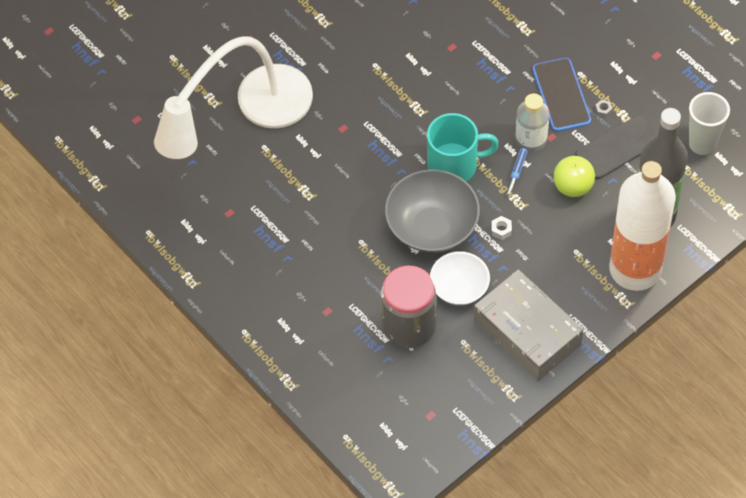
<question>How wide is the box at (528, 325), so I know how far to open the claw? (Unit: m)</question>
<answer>0.11 m.</answer>
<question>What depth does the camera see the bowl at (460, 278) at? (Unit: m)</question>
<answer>3.67 m.</answer>
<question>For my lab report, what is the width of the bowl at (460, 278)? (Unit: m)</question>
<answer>0.09 m.</answer>
